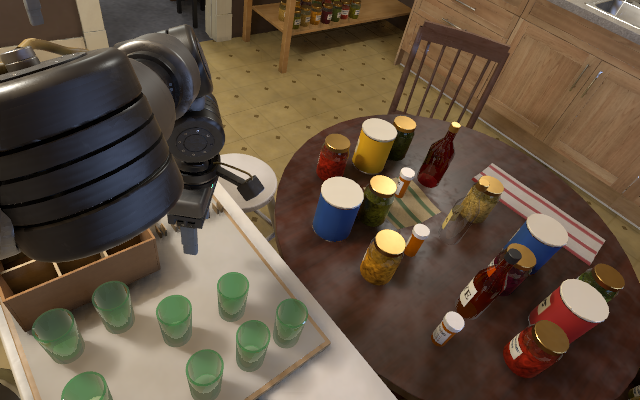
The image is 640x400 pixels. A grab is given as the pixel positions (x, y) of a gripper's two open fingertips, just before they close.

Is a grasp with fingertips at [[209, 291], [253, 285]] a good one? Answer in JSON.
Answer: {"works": true}

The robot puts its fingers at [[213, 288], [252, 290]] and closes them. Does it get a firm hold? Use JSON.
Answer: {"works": true}

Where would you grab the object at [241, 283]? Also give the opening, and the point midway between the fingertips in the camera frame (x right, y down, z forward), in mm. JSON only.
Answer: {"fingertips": [[210, 295], [254, 295]], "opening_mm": 71, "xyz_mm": [-142, 155, 666]}

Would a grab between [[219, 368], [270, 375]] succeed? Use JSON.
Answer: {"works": false, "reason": "slips"}

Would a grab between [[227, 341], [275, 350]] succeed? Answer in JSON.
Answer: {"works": true}

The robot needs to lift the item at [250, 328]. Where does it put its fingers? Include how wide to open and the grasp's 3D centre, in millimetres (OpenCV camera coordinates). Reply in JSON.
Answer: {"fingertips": [[228, 342], [275, 347]], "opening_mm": 71, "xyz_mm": [-103, 219, 616]}

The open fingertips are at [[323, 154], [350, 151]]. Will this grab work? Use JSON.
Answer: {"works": true}

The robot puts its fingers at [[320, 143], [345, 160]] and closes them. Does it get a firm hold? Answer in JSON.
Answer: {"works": true}

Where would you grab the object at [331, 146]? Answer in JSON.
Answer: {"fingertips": [[320, 146], [351, 154]]}

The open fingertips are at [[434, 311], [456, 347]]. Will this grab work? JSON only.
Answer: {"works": true}

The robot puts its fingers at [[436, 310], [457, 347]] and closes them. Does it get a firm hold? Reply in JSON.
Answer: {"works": true}

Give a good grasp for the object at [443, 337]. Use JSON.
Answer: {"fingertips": [[437, 316], [460, 338]]}

